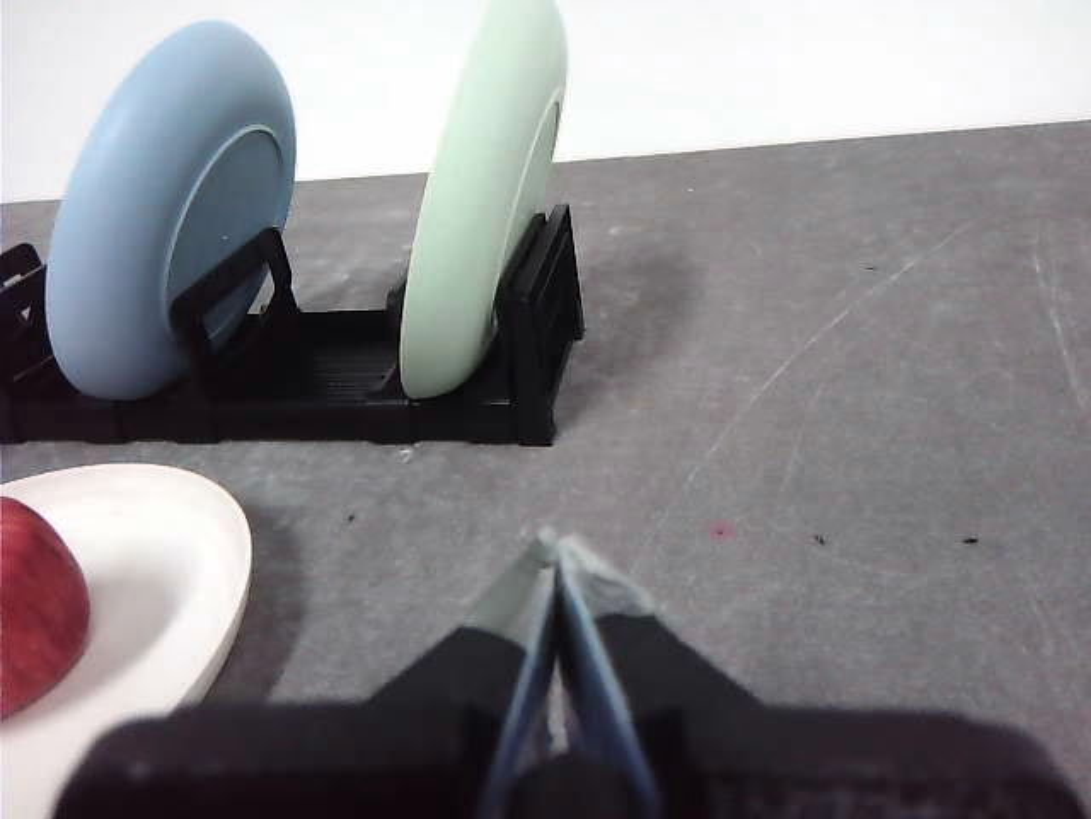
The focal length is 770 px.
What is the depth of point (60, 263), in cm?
30.6
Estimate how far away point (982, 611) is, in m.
0.26
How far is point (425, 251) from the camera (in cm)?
27.9
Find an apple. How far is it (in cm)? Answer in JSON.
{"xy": [43, 589], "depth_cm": 25.7}
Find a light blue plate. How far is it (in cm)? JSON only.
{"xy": [183, 171], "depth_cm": 32.8}
